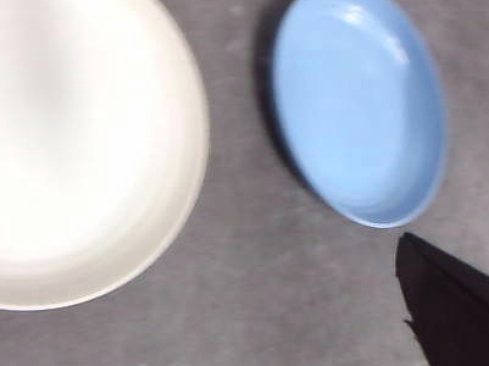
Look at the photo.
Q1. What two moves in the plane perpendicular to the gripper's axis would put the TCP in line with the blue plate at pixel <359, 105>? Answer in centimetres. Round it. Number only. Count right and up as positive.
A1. 14, -8

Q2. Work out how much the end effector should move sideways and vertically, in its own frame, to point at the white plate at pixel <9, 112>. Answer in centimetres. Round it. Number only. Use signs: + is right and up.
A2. -10, -3

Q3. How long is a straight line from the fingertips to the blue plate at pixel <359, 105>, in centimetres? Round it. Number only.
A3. 37

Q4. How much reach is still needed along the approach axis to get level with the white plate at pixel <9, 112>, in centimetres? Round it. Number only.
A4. 18

